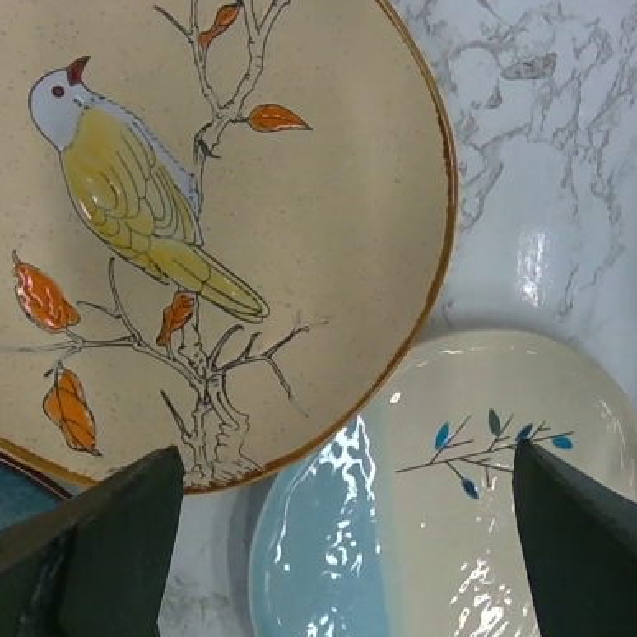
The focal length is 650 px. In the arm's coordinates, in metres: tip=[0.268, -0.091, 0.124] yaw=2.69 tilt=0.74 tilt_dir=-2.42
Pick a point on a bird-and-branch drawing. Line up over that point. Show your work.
Bird-and-branch drawing: at (135, 195)
Spot straight below the gripper: (256, 379)
Error right in the image ≈ -0.039 m
Error up in the image ≈ 0.067 m
Image right, in the arm's axes = (cos(yaw), sin(yaw)) = (cos(2.69), sin(2.69)) = (-0.900, 0.436)
Image up, in the arm's axes = (-sin(yaw), cos(yaw)) = (-0.436, -0.900)
Move = error right × image right + error up × image up = -0.039 × (-0.900, 0.436) + 0.067 × (-0.436, -0.900) = (0.006, -0.077) m
Target = tip + move = (0.268, -0.091) + (0.006, -0.077) = (0.274, -0.168) m
Length of the move = √(0.006² + (-0.077)²) = 0.077 m
Lined up already (within 0.02 m)? 0.077 ≥ 0.02, so no
